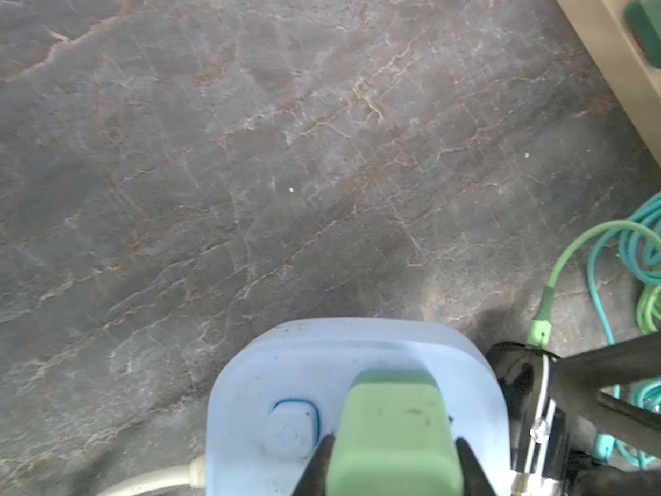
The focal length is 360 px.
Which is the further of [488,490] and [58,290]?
[58,290]

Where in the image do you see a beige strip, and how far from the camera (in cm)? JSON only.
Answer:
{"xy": [604, 30], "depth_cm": 18.5}

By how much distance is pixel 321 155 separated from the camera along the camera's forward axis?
182mm

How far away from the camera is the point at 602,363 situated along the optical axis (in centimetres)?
11.3

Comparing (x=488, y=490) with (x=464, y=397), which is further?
(x=464, y=397)

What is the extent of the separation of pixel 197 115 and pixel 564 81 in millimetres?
209

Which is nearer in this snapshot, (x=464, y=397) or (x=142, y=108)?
(x=464, y=397)

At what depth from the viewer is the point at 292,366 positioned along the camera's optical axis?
0.116 meters

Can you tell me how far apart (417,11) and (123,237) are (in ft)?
0.583

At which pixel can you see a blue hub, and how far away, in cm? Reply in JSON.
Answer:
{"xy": [250, 394], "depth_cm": 12.0}

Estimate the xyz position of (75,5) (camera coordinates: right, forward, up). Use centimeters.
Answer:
(-10.3, 17.1, 9.5)

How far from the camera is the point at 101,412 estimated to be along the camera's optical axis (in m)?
0.168

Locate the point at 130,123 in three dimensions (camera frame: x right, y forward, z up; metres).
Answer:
(-0.083, 0.172, 0.050)

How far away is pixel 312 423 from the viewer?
0.113 meters

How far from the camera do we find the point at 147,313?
0.171m

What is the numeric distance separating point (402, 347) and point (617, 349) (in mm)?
78

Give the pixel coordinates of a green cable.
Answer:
(578,242)

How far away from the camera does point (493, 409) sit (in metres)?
0.104

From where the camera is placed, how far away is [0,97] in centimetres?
16.7

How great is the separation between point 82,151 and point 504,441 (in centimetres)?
19.2
